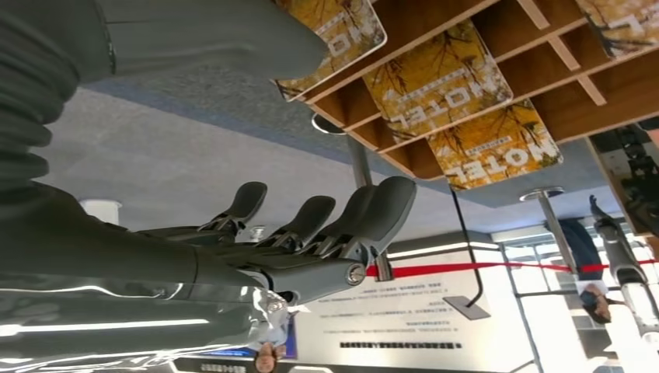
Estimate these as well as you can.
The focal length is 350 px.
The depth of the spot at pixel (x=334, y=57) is 156 millimetres.
